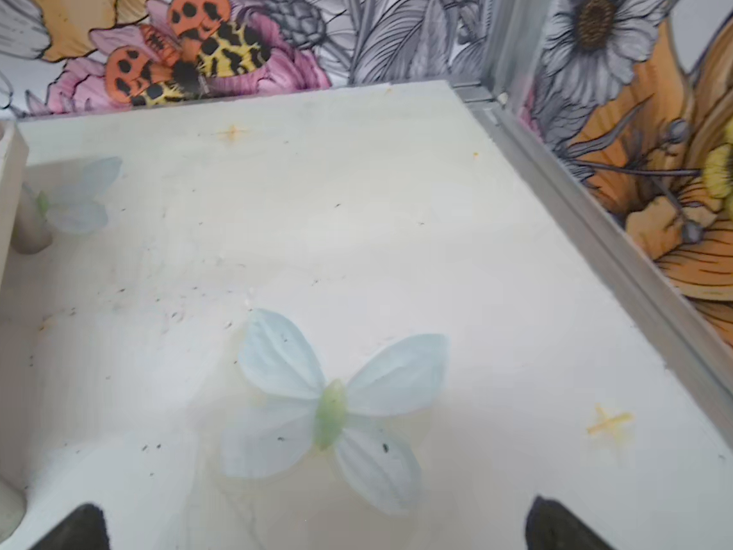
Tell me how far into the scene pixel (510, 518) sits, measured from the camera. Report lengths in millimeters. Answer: 176 millimeters
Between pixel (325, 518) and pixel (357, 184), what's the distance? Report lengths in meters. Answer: 0.206 meters
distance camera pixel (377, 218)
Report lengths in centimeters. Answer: 28.6 centimeters
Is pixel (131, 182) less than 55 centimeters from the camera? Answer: Yes
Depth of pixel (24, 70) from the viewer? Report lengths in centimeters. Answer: 34.9 centimeters
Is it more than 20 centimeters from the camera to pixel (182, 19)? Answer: Yes
